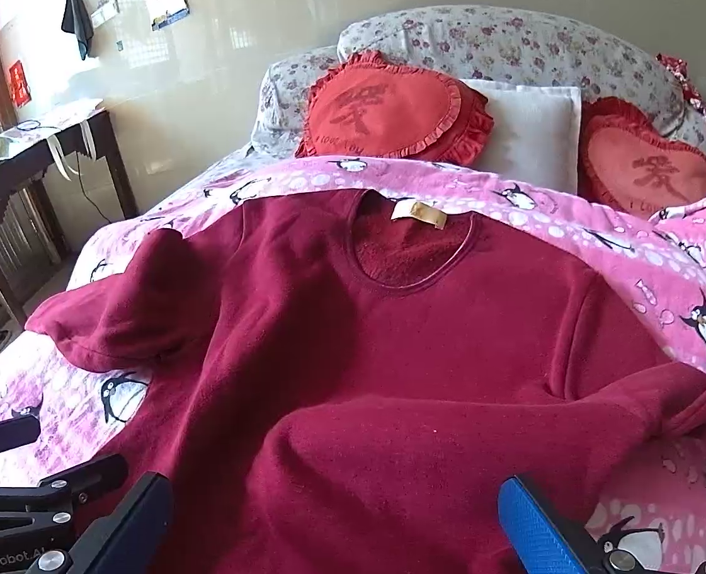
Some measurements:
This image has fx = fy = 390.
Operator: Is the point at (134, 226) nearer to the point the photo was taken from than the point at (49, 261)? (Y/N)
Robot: Y
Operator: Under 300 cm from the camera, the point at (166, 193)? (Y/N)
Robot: Y
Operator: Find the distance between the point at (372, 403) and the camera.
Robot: around 21.0 cm
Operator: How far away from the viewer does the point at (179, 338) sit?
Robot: around 29.6 cm
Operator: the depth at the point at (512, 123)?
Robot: around 68.4 cm
